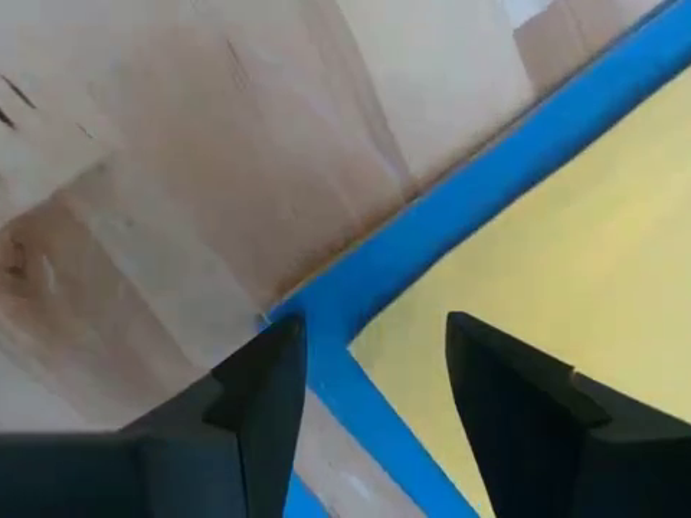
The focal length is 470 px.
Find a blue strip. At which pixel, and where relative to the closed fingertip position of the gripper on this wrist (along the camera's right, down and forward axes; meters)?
[484, 160], offset (0.026, -0.043, 0.007)

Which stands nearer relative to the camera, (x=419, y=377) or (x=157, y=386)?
(x=157, y=386)

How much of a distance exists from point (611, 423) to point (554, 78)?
8.7cm

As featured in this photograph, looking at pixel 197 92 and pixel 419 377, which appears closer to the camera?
pixel 197 92

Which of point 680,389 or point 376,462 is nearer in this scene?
point 376,462

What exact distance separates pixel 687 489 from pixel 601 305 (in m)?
0.104

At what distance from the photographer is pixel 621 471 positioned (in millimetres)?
53

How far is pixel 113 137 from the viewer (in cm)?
9.1

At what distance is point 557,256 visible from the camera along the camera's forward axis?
130 millimetres

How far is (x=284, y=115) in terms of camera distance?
0.098m

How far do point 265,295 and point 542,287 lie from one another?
7.7cm

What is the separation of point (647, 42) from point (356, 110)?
80mm

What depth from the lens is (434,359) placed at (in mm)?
128

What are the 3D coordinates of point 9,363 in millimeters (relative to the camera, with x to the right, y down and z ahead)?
(-71, 22, 97)

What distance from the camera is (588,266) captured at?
0.134m

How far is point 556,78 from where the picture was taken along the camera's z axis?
0.115 meters

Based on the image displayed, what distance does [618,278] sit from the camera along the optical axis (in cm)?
13.8

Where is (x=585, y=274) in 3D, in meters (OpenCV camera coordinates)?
(0.069, 0.004, 0.134)
